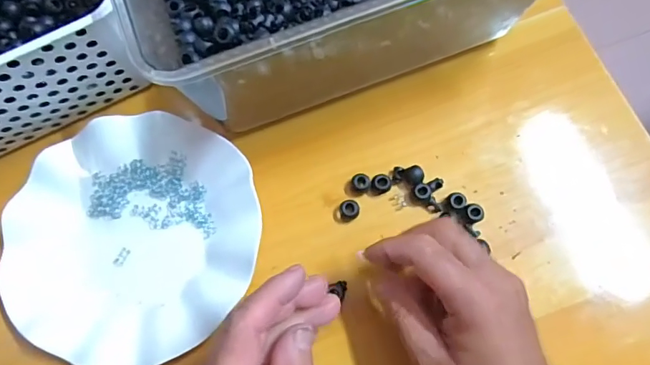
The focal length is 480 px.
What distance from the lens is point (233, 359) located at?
0.235 meters

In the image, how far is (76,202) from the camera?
0.369 m

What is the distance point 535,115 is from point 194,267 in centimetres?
29.7

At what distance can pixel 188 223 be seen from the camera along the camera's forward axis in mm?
369

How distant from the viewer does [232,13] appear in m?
0.356

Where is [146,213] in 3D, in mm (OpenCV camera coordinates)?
(-139, 24, 372)

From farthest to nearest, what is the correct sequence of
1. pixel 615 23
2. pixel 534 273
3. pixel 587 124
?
1. pixel 615 23
2. pixel 587 124
3. pixel 534 273

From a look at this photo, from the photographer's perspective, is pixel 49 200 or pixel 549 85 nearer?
pixel 49 200

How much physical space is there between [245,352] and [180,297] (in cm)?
12.9

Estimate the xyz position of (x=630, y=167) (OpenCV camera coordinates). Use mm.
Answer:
(242, -12, 380)

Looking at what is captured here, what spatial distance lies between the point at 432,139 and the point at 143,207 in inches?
9.24

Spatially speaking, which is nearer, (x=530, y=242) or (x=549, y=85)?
(x=530, y=242)

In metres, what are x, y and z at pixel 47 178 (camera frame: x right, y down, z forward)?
(-0.212, -0.003, 0.367)

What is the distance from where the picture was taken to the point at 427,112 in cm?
39.0

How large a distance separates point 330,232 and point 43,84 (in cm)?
22.8

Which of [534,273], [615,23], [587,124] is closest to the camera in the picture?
[534,273]

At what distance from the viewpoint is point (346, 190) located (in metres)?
0.376

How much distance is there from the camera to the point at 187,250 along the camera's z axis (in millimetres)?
363

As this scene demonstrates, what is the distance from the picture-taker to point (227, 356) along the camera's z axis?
234 mm

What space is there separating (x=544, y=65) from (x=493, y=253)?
0.169m

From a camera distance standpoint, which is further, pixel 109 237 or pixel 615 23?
pixel 615 23

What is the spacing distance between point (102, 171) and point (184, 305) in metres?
0.125

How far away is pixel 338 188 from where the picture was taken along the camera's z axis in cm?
37.7
